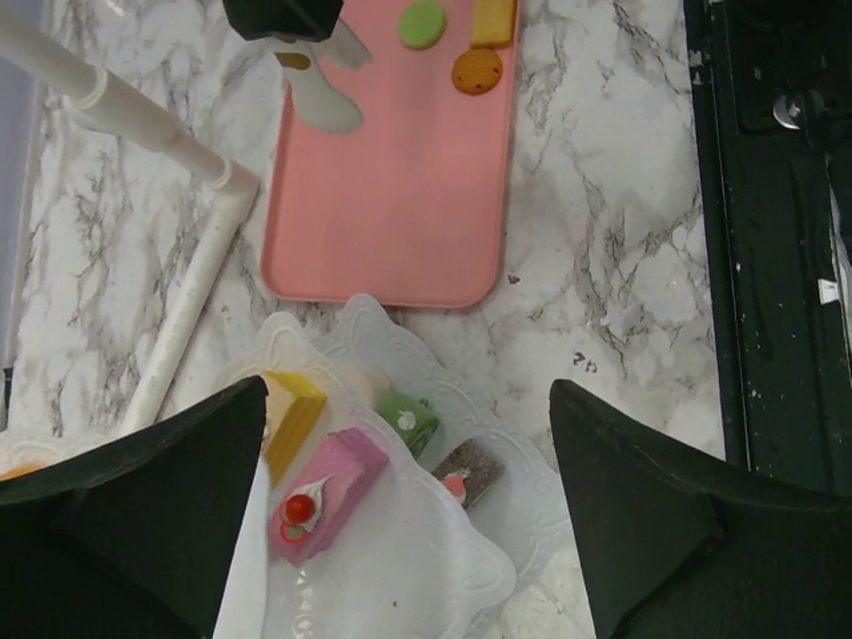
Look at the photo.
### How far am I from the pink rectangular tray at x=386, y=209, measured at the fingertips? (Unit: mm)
~331 mm

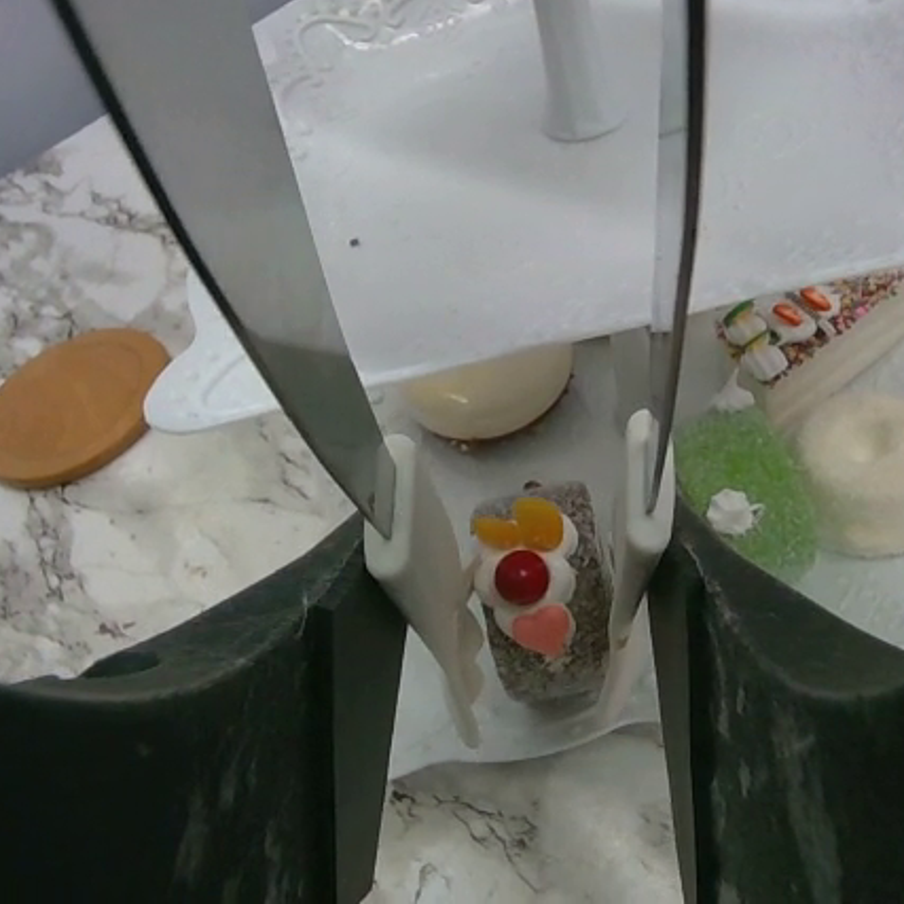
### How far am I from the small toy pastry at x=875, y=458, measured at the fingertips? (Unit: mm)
~154 mm

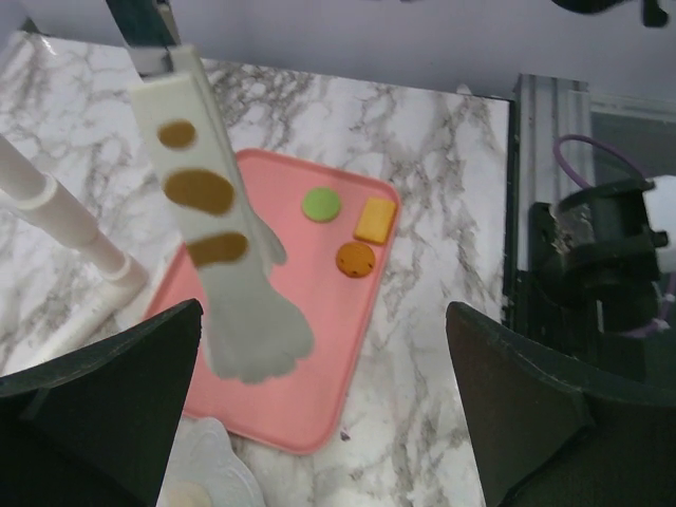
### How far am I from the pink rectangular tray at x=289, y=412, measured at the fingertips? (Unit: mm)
~281 mm

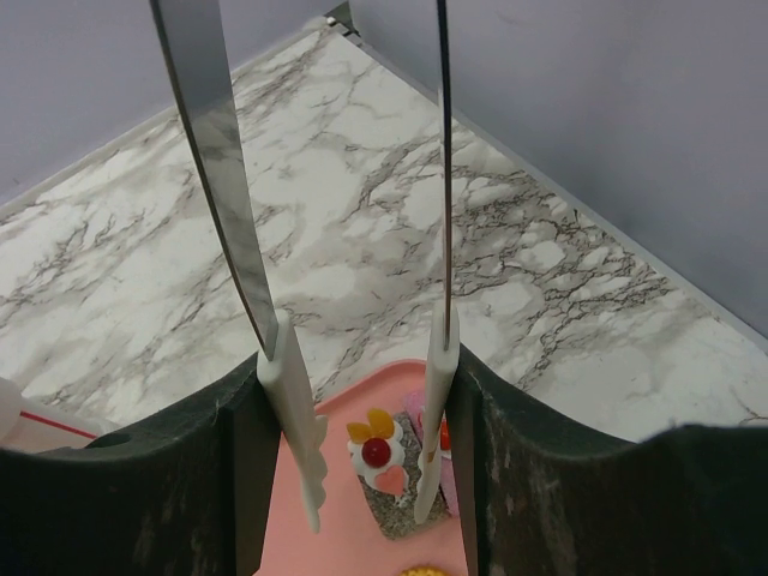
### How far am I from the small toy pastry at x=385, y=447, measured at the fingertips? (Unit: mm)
~93 mm

